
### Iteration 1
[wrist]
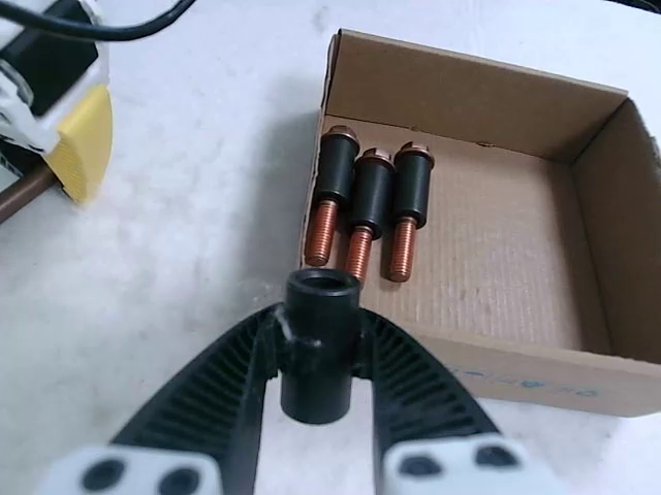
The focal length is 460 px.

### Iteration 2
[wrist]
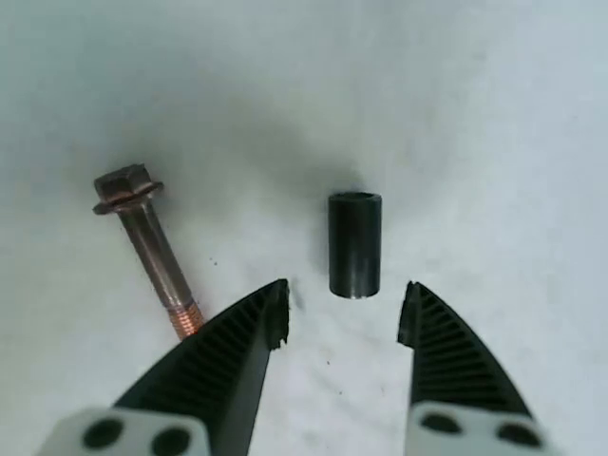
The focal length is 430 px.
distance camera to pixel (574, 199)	17.1 cm
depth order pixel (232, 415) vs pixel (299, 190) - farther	pixel (299, 190)
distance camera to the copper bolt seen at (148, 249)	12.7 cm
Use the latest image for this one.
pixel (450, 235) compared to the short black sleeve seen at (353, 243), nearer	the short black sleeve seen at (353, 243)
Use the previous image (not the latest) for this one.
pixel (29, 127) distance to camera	14.6 cm
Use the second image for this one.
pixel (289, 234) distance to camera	14.6 cm
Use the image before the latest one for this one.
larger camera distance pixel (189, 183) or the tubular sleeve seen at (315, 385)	pixel (189, 183)
